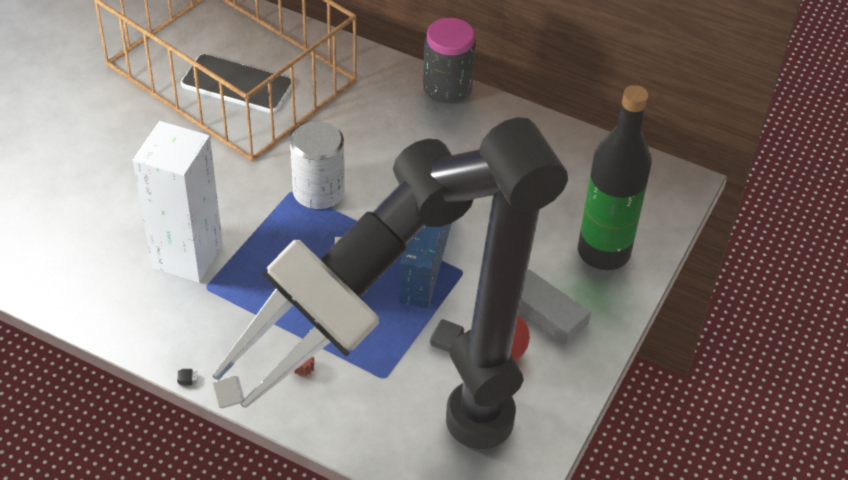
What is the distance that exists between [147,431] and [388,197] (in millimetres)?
1198

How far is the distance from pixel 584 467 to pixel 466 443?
83.4 centimetres

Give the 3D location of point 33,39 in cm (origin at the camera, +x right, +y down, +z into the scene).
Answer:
(-61.5, -31.6, 222.8)

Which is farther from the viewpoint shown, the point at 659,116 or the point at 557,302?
the point at 659,116

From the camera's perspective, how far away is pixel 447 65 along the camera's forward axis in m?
2.098

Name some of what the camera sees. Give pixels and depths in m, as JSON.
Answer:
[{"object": "charger", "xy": [445, 334], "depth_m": 1.863}, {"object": "phone", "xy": [240, 79], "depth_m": 2.173}]

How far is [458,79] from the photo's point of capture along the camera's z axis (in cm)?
212.3

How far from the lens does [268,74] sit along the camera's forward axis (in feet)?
7.159

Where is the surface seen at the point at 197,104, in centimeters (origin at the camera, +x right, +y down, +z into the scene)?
(-34.3, -20.5, 214.6)

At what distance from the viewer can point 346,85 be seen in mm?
2173

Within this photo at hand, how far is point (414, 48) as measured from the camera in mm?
2418

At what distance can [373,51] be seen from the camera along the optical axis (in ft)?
7.336

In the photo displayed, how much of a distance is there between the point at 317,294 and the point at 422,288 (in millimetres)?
381

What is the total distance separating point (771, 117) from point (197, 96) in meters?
1.546

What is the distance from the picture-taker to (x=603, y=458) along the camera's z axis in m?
2.559

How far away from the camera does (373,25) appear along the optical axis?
242.7 cm

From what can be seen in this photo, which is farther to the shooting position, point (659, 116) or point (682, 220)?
point (659, 116)

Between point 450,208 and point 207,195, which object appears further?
point 207,195
